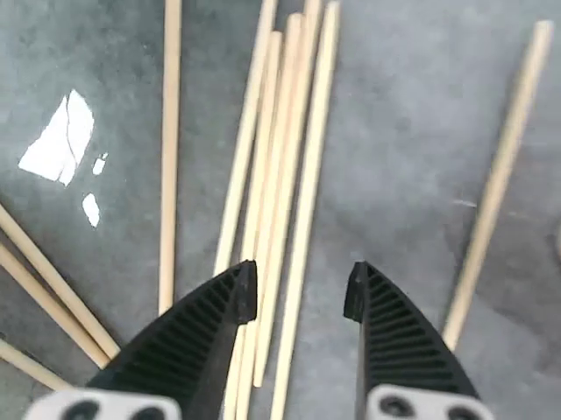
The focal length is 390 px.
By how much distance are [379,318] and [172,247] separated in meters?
0.105

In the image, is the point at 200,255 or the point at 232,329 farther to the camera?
the point at 200,255

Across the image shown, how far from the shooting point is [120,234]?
0.568 feet

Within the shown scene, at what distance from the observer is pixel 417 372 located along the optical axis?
83 millimetres

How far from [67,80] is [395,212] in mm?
148

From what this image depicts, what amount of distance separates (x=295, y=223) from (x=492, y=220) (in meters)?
0.086

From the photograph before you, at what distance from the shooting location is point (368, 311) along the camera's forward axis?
4.08 inches

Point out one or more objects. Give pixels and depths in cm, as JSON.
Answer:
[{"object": "lone chopstick", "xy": [500, 175], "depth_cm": 17.1}, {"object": "grey mat", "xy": [413, 105], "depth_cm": 16.6}]

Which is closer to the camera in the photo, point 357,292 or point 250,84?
point 357,292

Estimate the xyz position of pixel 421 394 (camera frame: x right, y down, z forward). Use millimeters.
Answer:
(25, 35, 75)

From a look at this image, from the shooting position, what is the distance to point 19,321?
17.9 centimetres

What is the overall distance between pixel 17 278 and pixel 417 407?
174 millimetres

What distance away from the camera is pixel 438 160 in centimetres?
17.0

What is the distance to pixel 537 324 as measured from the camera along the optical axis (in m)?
0.184

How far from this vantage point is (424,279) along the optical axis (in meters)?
0.179

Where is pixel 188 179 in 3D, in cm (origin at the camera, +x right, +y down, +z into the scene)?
(-4.3, -1.3, 16.9)

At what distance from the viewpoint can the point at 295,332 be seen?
18.3cm

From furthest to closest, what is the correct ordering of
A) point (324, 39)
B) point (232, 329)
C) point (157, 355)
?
point (324, 39)
point (232, 329)
point (157, 355)
